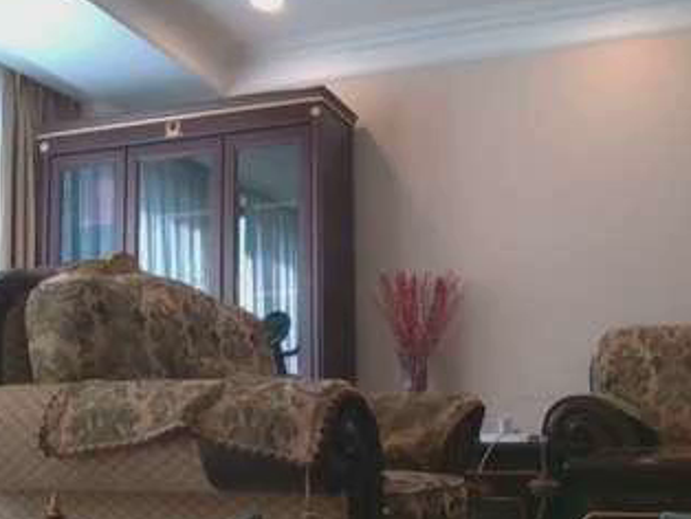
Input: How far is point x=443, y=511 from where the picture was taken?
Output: Around 1.9 m.
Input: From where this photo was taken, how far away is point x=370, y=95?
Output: Around 4.1 m.
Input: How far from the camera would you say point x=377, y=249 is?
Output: Around 3.9 m.
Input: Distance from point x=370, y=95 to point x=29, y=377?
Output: Around 2.6 m.
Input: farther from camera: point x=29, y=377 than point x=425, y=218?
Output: No.
